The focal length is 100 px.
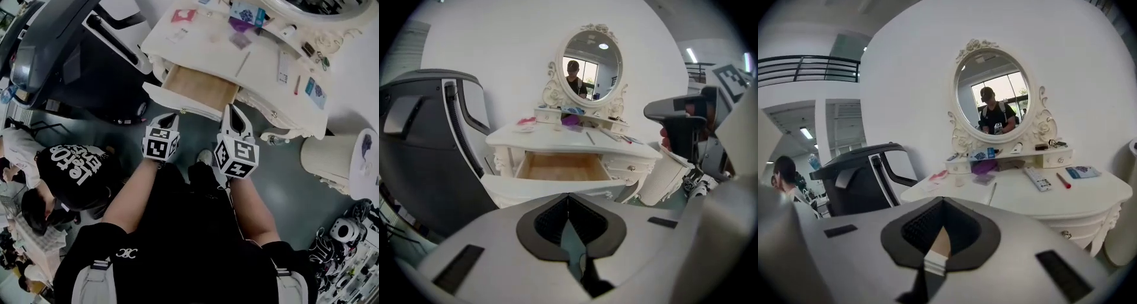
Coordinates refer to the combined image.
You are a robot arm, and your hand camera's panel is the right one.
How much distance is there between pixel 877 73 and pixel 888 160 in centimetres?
149.2

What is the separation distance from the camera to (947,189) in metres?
0.442

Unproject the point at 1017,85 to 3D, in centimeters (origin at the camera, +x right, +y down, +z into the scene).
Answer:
(40.6, -37.3, 42.7)

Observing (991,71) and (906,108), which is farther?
(906,108)

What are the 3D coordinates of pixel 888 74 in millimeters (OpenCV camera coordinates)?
(-718, -960, 899)

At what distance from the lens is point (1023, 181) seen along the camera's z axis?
0.344m

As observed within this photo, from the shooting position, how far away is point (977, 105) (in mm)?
577

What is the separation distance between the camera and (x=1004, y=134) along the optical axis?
0.524m

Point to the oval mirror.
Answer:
(992, 92)

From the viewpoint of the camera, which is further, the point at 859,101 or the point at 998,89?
the point at 859,101

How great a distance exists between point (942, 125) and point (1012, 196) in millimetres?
608

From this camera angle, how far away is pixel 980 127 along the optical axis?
1.958 feet

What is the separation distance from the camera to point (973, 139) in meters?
0.622

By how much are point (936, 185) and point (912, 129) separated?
0.608 meters

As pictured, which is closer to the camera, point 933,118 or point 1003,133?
point 1003,133

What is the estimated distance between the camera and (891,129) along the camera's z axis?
1.057 meters

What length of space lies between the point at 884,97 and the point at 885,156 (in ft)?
3.075

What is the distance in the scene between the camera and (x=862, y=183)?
0.420 metres
